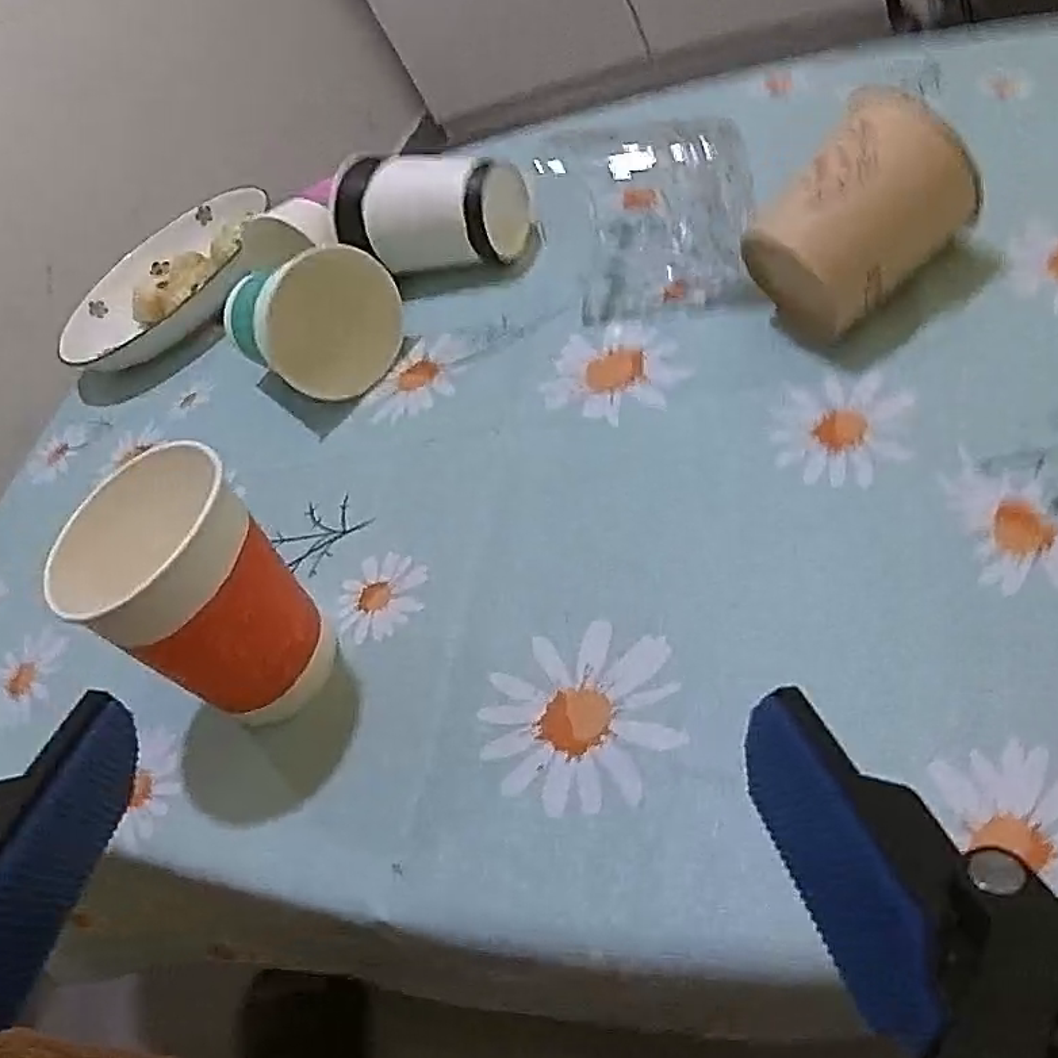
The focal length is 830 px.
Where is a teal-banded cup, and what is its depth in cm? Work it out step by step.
Pixel: (321, 318)
Opposite edges: (279, 375), (362, 252)
Span in the image = sqrt((362 - 279)^2 + (375 - 252)^2) = 148 px
Physical span: about 7.4 cm
Depth = focal length * physical span / span in the image = 830 * 7.4 / 148 = 41.5 cm
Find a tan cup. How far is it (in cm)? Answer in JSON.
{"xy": [885, 191], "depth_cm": 25.1}
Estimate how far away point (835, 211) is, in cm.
25.7
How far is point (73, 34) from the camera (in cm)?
92.7
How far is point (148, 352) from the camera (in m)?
0.55
